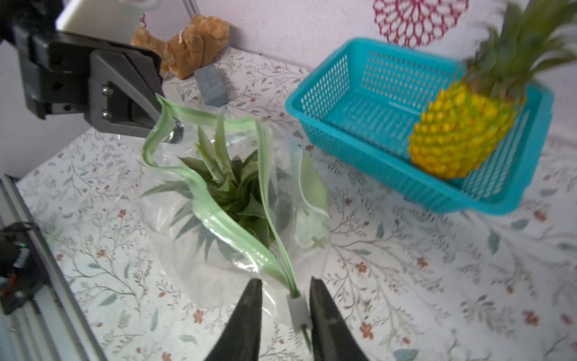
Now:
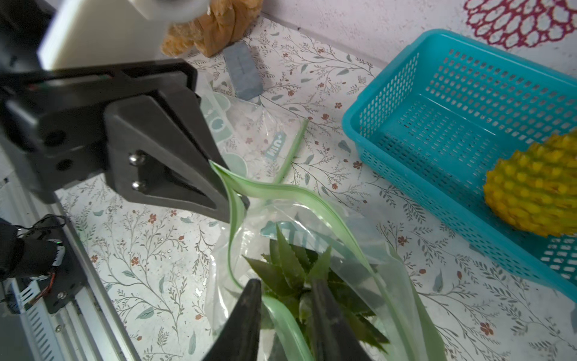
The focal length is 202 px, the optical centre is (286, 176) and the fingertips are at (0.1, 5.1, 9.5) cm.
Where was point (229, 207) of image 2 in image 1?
[159, 117]
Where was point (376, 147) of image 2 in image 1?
[318, 122]
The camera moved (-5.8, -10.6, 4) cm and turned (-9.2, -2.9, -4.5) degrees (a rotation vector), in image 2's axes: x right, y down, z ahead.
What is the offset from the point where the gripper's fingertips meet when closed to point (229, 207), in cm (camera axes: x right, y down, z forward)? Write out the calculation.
Match in image 1: (159, 117)
Lens distortion: small
Without the rotation = (159, 117) rotated by (9.2, 2.9, 4.5) degrees = (172, 72)
Parallax in y = 72 - 207 = -135 px
Pixels from centre = 72 - 176 = -104 px
Depth = (focal length × move down - pixels from centre × move ahead) / parallax = (202 × (-10.6) - (-104) × 4) / (-135) = (-2141.2 - (-416)) / (-135) = -1725.2 / (-135) = 12.8 cm
Right of the camera ≈ -3.6 cm
Down from the camera ≈ 1.8 cm
From the fingertips = (right, down, depth) - fingertips = (-3.6, 1.8, 12.8) - (0.1, 5.1, 9.5) = (-3.7, -3.3, 3.3) cm
Is that point where the fingertips would close? no
